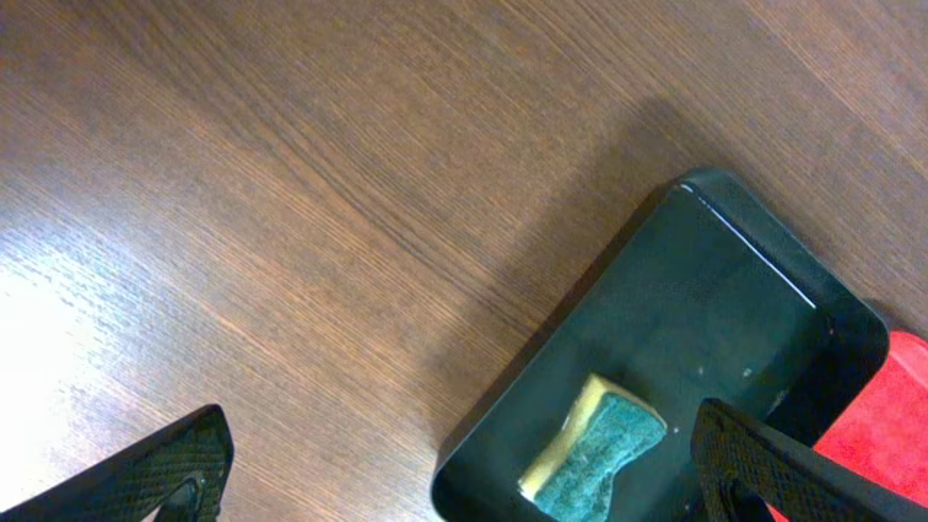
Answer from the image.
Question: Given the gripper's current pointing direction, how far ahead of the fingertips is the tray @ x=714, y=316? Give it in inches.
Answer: 8.2 inches

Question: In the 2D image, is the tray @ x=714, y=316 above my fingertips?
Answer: Yes

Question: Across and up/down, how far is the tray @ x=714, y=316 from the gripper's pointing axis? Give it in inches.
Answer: Right: 6.8 inches, down: 4.2 inches

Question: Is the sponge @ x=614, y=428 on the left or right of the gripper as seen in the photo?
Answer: Right

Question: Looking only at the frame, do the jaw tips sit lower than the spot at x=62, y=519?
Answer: No

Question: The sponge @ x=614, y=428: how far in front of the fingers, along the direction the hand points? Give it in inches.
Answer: 6.0 inches

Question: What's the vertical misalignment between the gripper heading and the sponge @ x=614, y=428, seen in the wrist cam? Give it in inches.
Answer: Down: 6.1 inches

